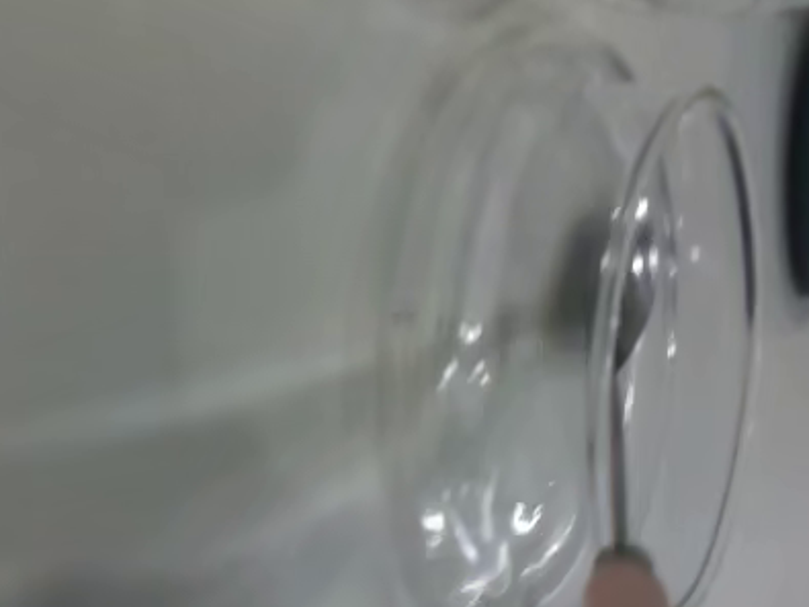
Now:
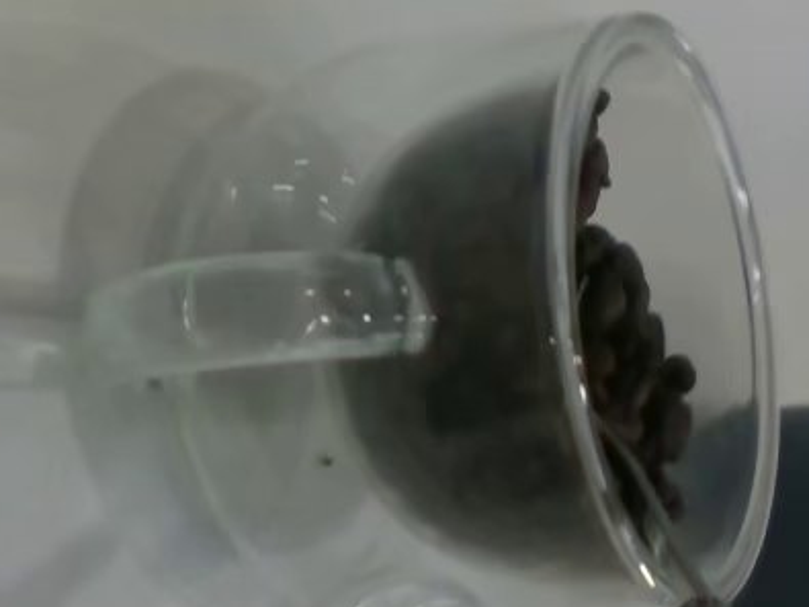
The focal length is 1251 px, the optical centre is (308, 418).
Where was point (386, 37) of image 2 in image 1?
out of view
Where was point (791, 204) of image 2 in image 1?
out of view
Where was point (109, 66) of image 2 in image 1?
out of view
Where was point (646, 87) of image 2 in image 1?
out of view
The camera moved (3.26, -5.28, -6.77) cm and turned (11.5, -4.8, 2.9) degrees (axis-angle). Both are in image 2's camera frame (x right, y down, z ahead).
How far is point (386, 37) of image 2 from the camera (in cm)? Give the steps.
In image 1: out of view, so can't triangulate
Depth by eye ≈ 27.8 cm
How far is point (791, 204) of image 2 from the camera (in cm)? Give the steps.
In image 1: out of view, so can't triangulate
Depth by eye ≈ 50.3 cm
